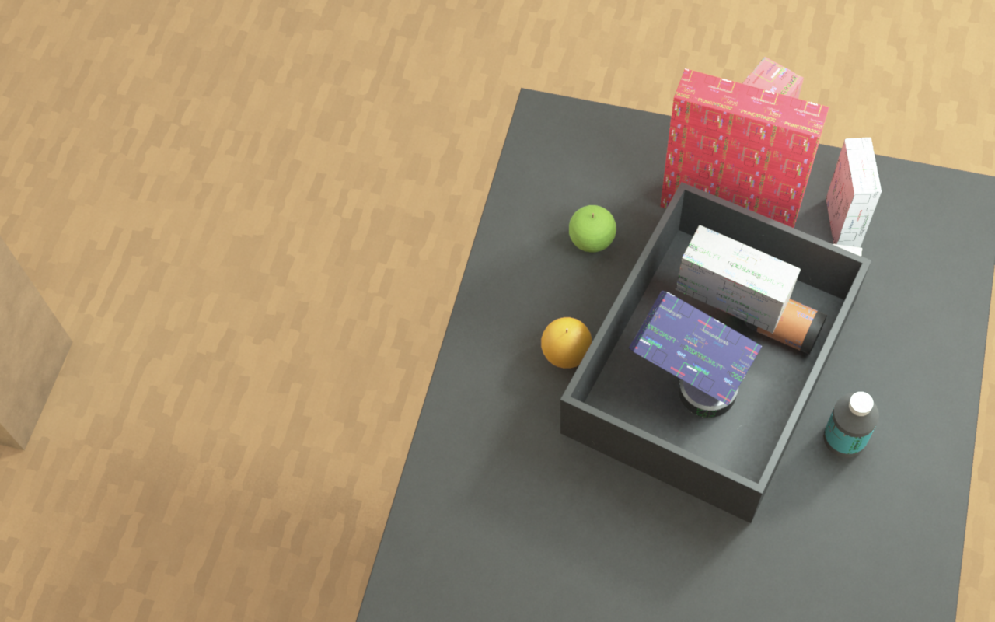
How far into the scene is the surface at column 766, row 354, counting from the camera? about 2.07 meters
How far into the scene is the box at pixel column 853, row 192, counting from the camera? about 2.02 meters
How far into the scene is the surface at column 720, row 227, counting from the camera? about 2.11 meters
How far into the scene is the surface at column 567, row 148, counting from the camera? about 2.26 meters
